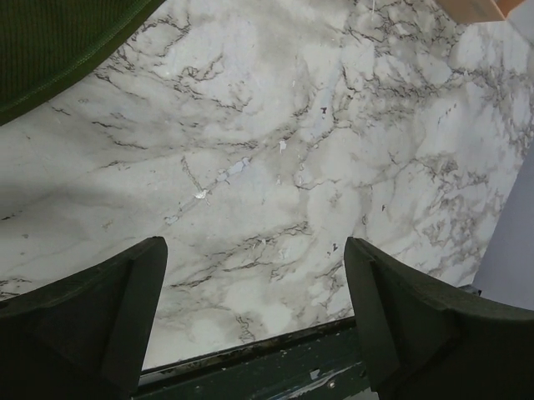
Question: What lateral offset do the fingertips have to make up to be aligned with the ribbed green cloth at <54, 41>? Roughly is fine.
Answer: Left 9 cm

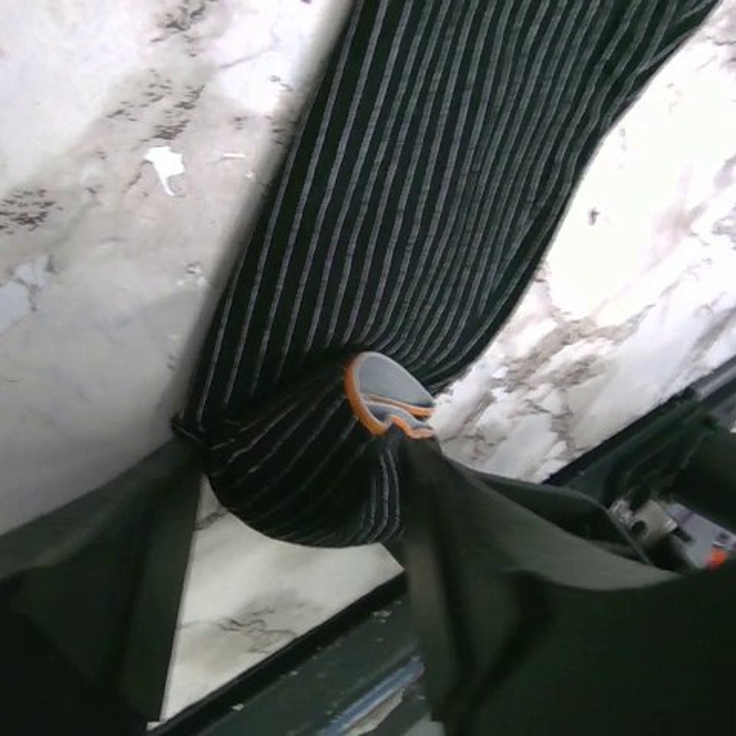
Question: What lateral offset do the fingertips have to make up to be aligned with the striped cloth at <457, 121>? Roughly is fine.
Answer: Right 4 cm

